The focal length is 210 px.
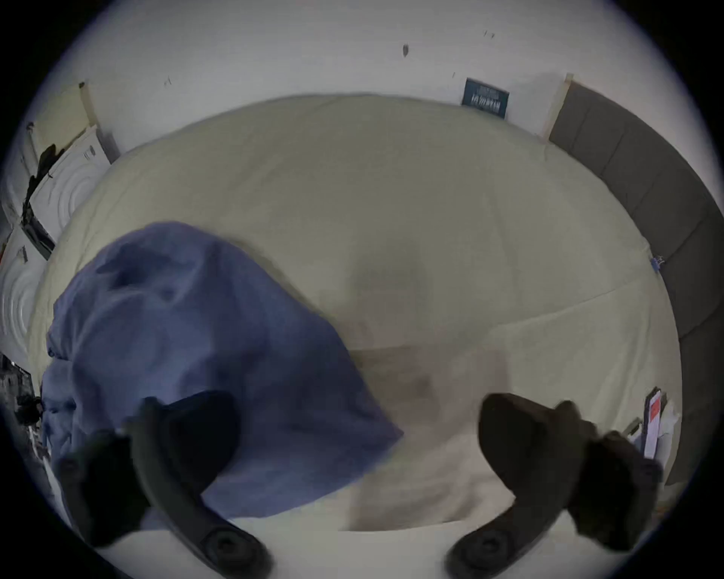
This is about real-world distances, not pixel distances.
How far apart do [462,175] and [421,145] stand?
0.277 feet

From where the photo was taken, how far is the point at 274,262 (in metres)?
0.136

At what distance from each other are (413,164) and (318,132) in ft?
0.554

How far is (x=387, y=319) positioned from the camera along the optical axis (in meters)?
0.119

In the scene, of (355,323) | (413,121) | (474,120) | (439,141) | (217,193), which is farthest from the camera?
(474,120)

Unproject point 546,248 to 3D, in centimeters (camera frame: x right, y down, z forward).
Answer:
(17.4, -3.9, 15.0)

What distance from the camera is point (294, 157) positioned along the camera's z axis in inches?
8.51

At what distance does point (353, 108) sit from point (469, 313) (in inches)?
18.80

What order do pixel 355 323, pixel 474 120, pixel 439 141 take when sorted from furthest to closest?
pixel 474 120
pixel 439 141
pixel 355 323

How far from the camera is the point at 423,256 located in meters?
0.141

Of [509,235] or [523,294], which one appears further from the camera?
[509,235]

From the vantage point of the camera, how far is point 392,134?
0.259 metres

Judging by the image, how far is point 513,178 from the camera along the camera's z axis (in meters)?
0.211

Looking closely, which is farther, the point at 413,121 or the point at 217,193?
the point at 413,121

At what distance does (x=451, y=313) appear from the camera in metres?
0.121

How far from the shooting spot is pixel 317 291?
12.6 cm

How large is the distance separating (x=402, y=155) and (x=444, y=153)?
6.3cm

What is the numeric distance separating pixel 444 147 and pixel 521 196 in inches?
4.87

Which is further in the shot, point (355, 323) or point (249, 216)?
point (249, 216)

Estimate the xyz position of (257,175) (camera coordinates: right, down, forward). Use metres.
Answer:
(-0.115, -0.126, 0.197)

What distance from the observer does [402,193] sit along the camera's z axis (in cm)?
17.6

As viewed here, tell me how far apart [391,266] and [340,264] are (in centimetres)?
3.3

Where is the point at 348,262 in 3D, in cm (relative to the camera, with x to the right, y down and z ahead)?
(-0.9, -1.7, 13.7)
